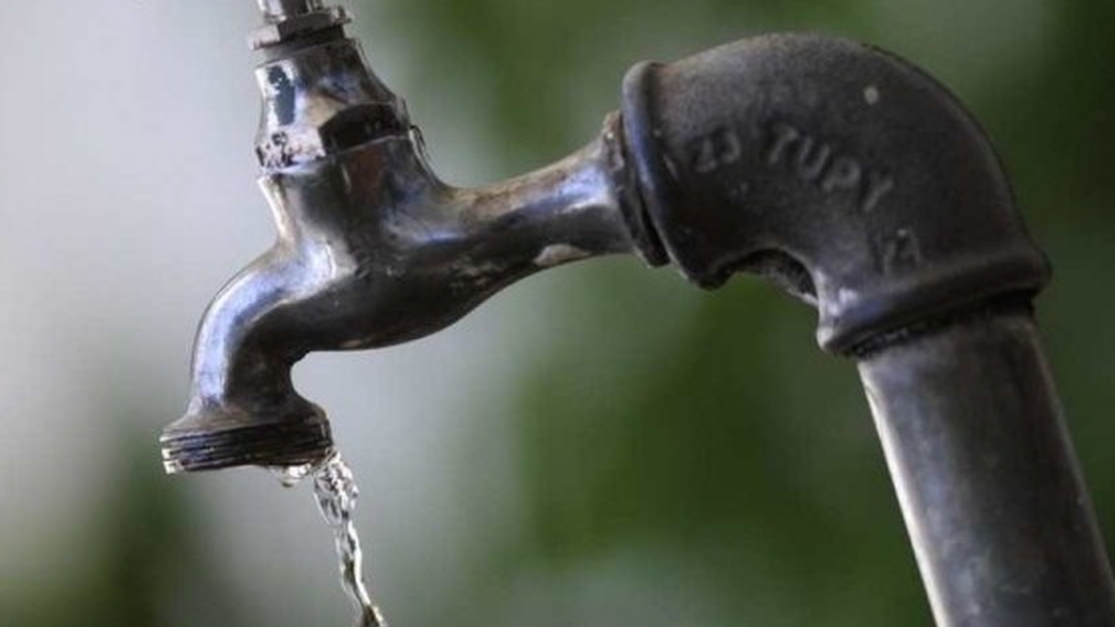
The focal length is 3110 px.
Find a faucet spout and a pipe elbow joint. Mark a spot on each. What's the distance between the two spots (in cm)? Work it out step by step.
Faucet spout: pixel (378, 280), depth ~ 41.8 cm
Pipe elbow joint: pixel (826, 182), depth ~ 39.3 cm
Gap across the image ~ 5.8 cm
Depth gap = 41.8 - 39.3 = 2.5 cm
Total distance = sqrt(gap across the image**2 + depth gap**2) = sqrt(5.8**2 + 2.5**2) = 6.3 cm
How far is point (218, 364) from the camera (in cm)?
43.0
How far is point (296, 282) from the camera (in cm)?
42.3
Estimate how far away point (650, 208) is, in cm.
39.6
